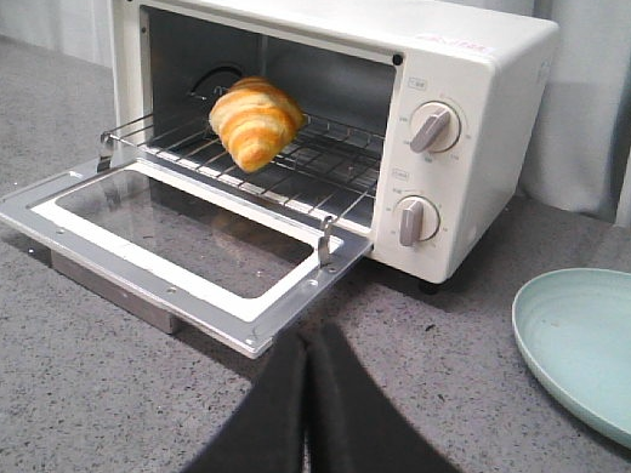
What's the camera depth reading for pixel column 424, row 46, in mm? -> 403 millimetres
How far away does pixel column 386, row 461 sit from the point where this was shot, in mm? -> 71 millimetres
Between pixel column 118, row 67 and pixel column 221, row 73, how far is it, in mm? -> 132 millimetres
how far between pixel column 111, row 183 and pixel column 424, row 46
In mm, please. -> 345 millimetres
